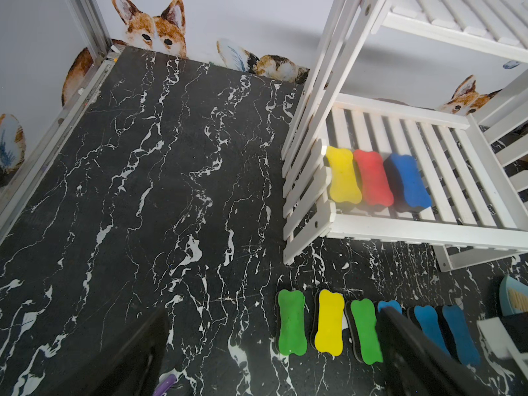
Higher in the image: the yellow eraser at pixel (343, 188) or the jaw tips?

the yellow eraser at pixel (343, 188)

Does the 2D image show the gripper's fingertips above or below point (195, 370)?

above

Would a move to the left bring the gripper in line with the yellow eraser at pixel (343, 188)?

no

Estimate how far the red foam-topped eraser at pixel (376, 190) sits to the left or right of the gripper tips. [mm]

113 mm to the right

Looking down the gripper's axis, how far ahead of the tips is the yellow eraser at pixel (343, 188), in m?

roughly 0.152 m

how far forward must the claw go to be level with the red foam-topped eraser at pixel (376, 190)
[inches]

roughly 6.2 in

